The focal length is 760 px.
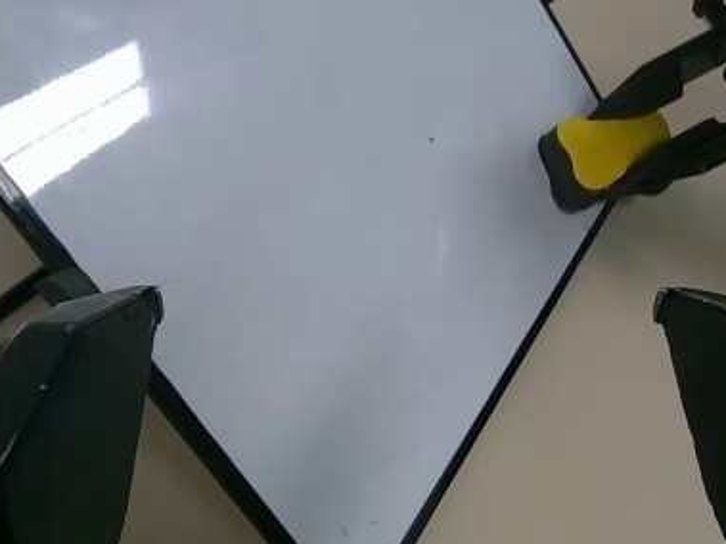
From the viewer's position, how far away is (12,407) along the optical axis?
6.4 cm

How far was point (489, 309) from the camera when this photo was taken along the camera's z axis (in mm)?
232

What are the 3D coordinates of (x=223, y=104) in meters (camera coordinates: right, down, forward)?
(-0.034, -0.040, 0.180)

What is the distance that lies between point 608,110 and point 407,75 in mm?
93

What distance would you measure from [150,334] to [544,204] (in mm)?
201

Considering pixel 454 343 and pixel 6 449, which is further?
pixel 454 343

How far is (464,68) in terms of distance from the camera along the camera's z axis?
10.08 inches

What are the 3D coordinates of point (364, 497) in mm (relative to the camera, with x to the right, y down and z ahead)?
(0, 51, 173)

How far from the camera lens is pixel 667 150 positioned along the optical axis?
27.5 cm

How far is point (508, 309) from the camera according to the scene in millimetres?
240

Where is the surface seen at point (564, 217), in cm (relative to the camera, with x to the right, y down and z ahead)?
(7.4, -2.0, 27.8)

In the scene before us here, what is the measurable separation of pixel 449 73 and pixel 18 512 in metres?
0.215

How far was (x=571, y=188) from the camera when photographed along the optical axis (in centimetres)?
27.3

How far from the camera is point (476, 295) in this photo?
0.230 m

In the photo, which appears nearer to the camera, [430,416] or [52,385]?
[52,385]

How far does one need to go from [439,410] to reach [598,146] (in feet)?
0.421

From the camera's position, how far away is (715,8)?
0.881 feet

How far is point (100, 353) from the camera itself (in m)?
0.075

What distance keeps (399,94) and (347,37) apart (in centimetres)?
2.4

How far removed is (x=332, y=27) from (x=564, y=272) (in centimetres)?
12.1
